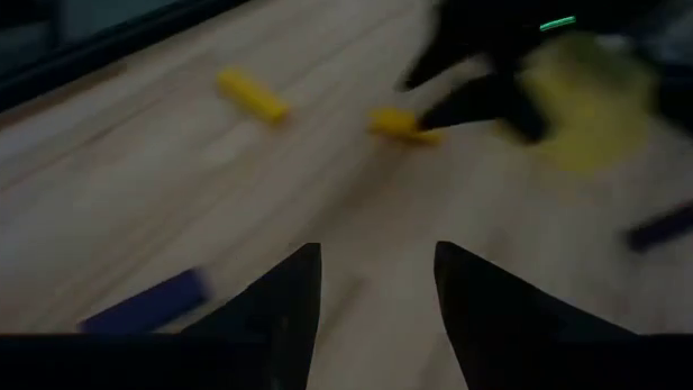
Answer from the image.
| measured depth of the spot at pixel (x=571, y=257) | 36.1 cm |
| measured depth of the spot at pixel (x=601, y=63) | 48.8 cm |
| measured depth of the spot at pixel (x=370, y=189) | 34.4 cm |
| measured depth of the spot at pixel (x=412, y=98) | 42.9 cm |
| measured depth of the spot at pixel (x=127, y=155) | 29.9 cm |
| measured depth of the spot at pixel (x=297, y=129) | 36.0 cm |
